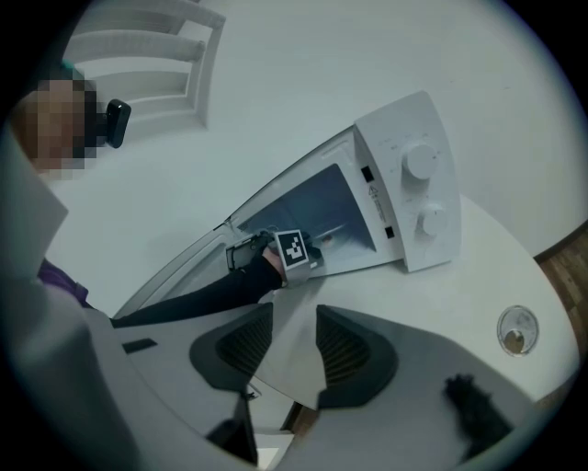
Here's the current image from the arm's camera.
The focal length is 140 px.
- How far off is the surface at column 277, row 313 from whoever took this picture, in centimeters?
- approx. 32.6 cm
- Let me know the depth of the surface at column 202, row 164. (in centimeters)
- approx. 56.4 cm
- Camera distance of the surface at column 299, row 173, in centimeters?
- approx. 20.2 cm
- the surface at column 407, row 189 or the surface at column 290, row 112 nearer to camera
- the surface at column 407, row 189
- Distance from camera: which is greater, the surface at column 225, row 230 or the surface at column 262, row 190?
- the surface at column 225, row 230
